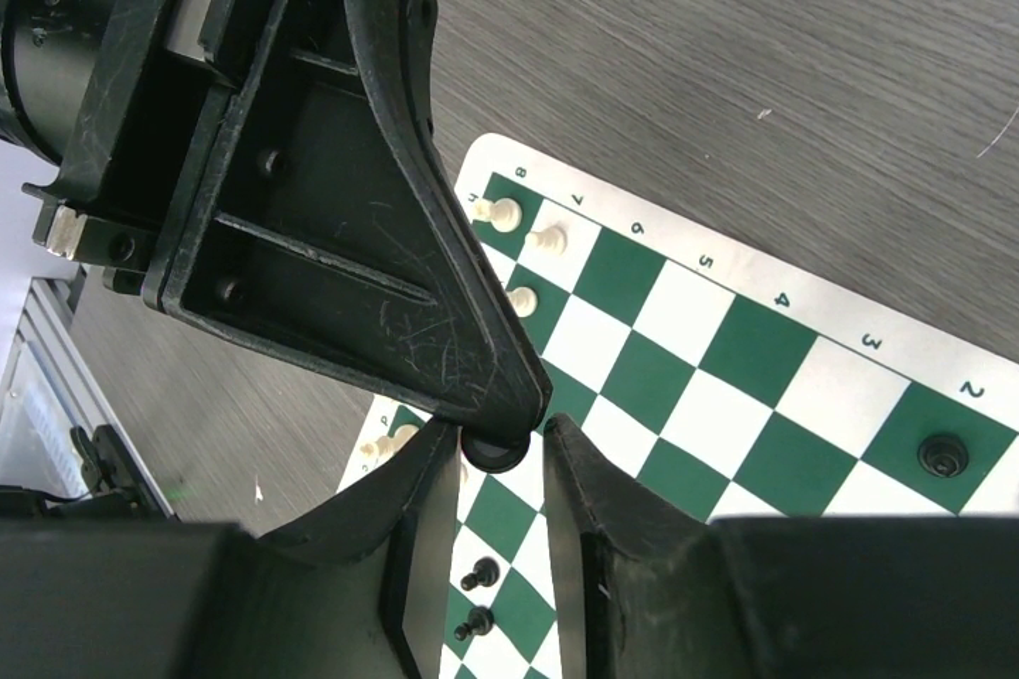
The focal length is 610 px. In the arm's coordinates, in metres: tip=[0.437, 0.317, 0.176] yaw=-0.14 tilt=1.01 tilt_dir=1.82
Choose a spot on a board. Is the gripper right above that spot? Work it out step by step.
Board: pixel (762, 392)
Where the gripper would land: (678, 394)
Error right in the picture ≈ 0.036 m
Error up in the picture ≈ 0.001 m
Picture right, in the arm's axes = (cos(yaw), sin(yaw)) = (cos(-0.14), sin(-0.14)) = (0.990, -0.140)
Picture up, in the arm's axes = (-sin(yaw), cos(yaw)) = (0.140, 0.990)
Move = error right × picture right + error up × picture up = 0.036 × (0.990, -0.140) + 0.001 × (0.140, 0.990) = (0.036, -0.004) m
Target = tip + move = (0.437, 0.317) + (0.036, -0.004) = (0.473, 0.313) m
Distance to move = √(0.036² + (-0.004)²) = 0.036 m
Lined up (within 0.02 m)? 0.036 ≥ 0.02, so no
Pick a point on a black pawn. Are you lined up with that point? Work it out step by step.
Black pawn: pixel (481, 579)
Where the gripper would land: (678, 394)
Error right in the picture ≈ -0.111 m
Error up in the picture ≈ -0.106 m
Picture right, in the arm's axes = (cos(yaw), sin(yaw)) = (cos(-0.14), sin(-0.14)) = (0.990, -0.140)
Picture up, in the arm's axes = (-sin(yaw), cos(yaw)) = (0.140, 0.990)
Move = error right × picture right + error up × picture up = -0.111 × (0.990, -0.140) + (-0.106) × (0.140, 0.990) = (-0.125, -0.089) m
Target = tip + move = (0.437, 0.317) + (-0.125, -0.089) = (0.312, 0.228) m
Distance to move = √((-0.125)² + (-0.089)²) = 0.153 m
Lined up (within 0.02 m)? 0.153 ≥ 0.02, so no
